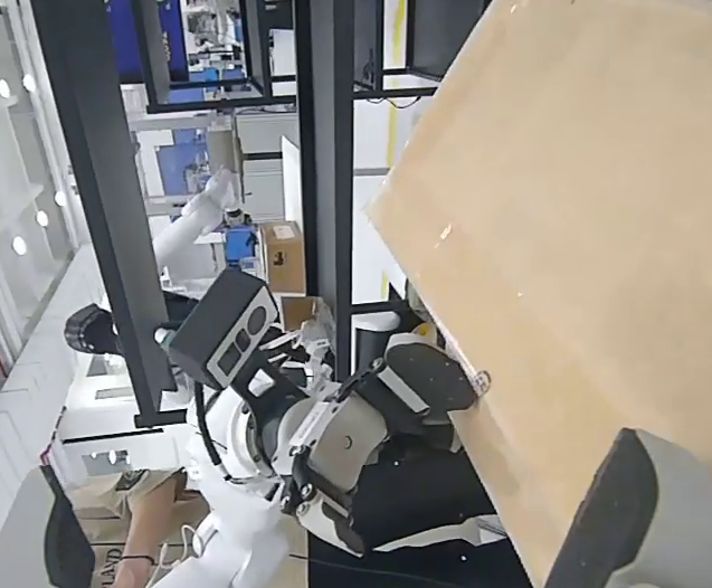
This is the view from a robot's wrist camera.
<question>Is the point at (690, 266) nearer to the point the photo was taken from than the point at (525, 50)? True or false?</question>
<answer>true</answer>
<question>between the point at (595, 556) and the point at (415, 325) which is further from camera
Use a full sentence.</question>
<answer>Between the point at (595, 556) and the point at (415, 325), the more distant from the lens is the point at (415, 325).</answer>
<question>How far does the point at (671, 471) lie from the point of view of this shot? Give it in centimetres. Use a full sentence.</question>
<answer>From the lens, the point at (671, 471) is about 8.1 cm away.</answer>
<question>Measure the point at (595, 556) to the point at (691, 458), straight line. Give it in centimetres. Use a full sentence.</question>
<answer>The direct distance between the point at (595, 556) and the point at (691, 458) works out to 2.4 cm.</answer>
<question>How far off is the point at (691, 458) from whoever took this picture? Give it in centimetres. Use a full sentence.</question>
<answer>The point at (691, 458) appears at a camera distance of 8.4 cm.</answer>
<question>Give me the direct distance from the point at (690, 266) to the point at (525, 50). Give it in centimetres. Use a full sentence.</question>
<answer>The point at (525, 50) lies at a distance from the point at (690, 266) of about 13.9 cm.</answer>
